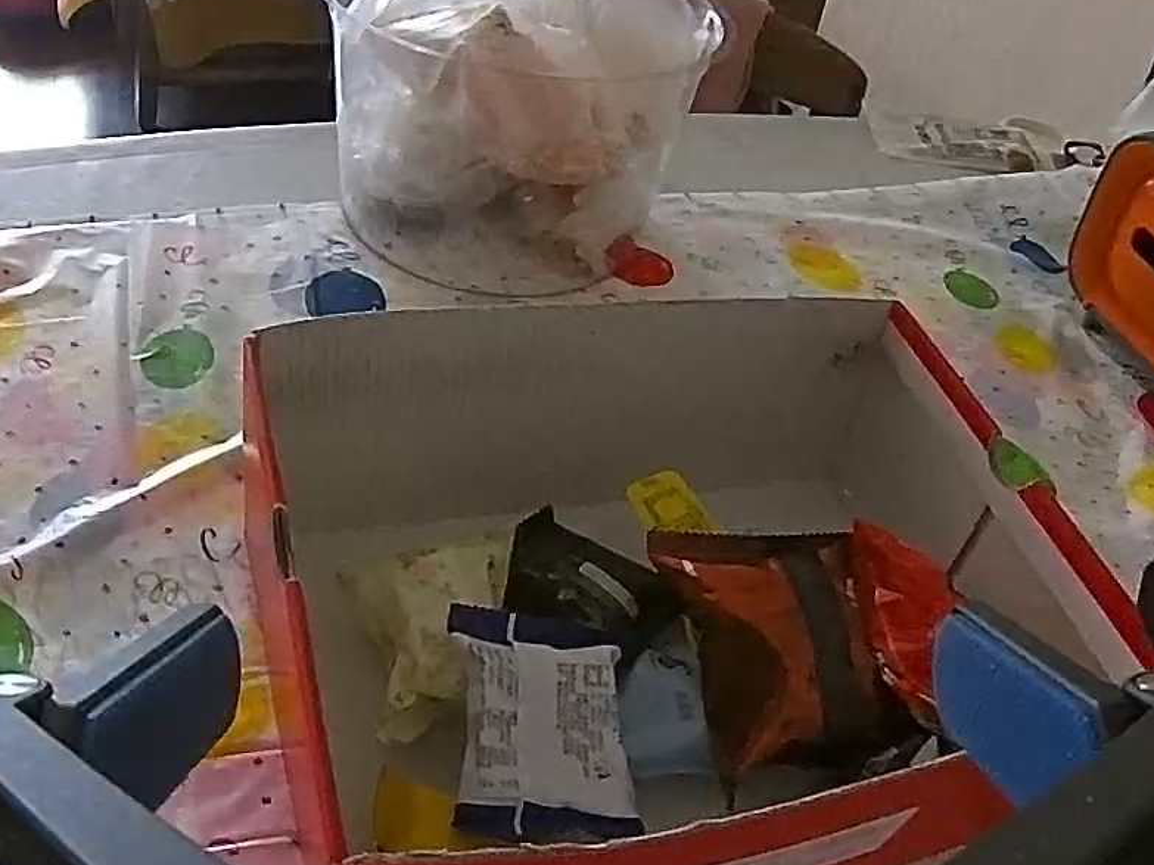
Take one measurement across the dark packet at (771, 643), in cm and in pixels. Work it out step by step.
Real size ≈ 6.1 cm
Endpoints: (701, 666), (862, 614)
Apparent size = √((862 − 701)² + (666 − 614)²) = 169 px
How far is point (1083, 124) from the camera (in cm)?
108.0
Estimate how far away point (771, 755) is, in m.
0.354
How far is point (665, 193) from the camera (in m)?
0.738
